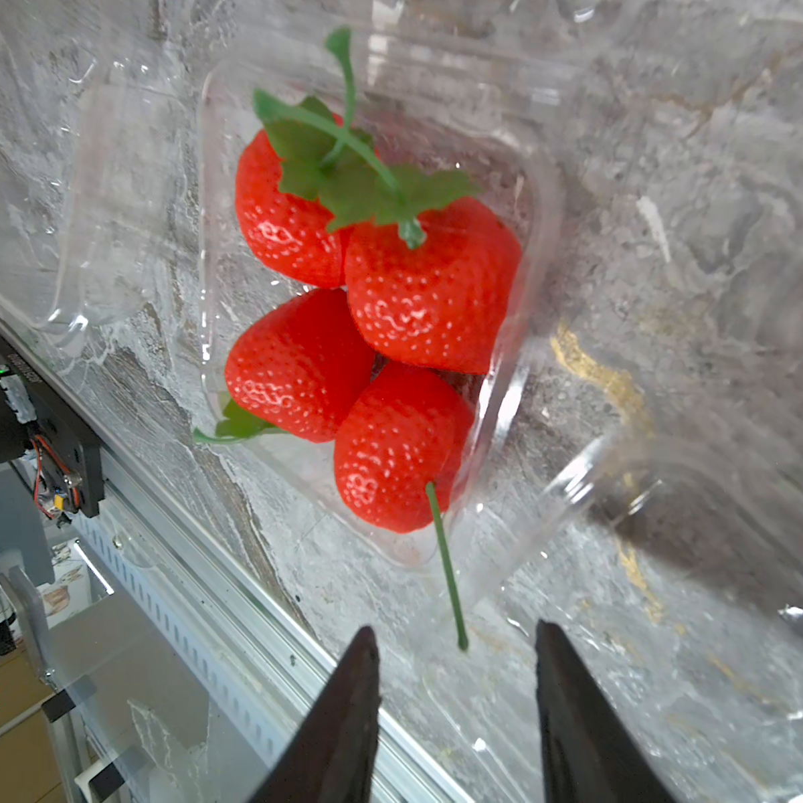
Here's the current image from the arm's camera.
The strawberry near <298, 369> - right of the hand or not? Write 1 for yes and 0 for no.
0
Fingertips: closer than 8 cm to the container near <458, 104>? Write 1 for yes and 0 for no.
0
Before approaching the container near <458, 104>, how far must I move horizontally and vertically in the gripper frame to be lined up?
0.2 cm left; 9.8 cm up
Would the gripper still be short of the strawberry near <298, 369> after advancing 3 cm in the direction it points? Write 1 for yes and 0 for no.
1
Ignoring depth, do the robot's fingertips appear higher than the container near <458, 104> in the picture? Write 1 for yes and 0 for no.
0
